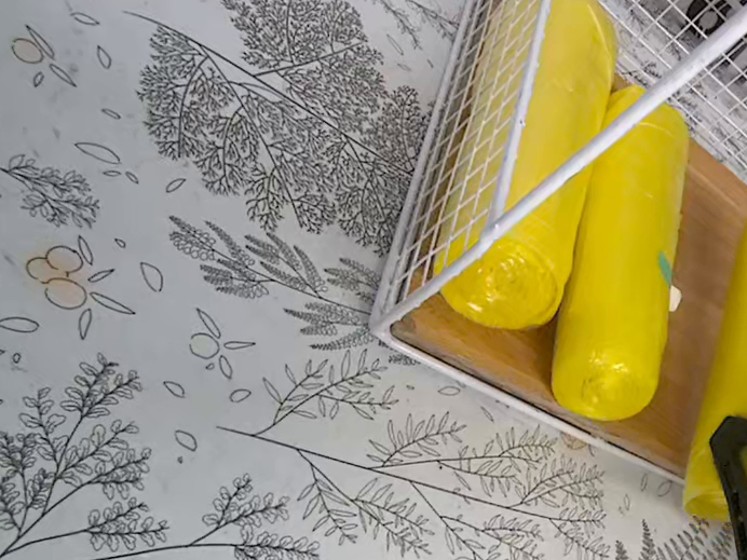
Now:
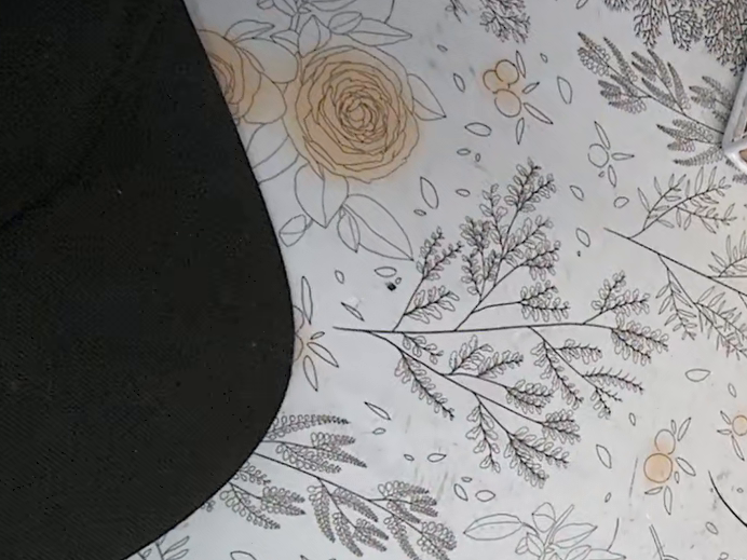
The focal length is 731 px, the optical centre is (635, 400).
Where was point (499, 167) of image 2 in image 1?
[51, 368]
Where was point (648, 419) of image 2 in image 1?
out of view
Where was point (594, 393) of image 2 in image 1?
out of view
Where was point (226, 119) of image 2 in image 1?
out of view
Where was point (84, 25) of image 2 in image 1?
out of view
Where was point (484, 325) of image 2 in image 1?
out of view
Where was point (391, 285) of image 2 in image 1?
out of view
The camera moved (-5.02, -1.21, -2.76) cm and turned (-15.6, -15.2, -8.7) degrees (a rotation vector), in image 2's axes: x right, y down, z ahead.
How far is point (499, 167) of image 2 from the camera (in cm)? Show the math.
Same point in image 1: (51, 368)
Lens distortion: small, but non-square pixels can throw off triangulation
Estimated depth ≈ 25.2 cm
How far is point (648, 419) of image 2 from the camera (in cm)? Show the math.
Same point in image 1: out of view, so can't triangulate
Estimated depth ≈ 28.3 cm
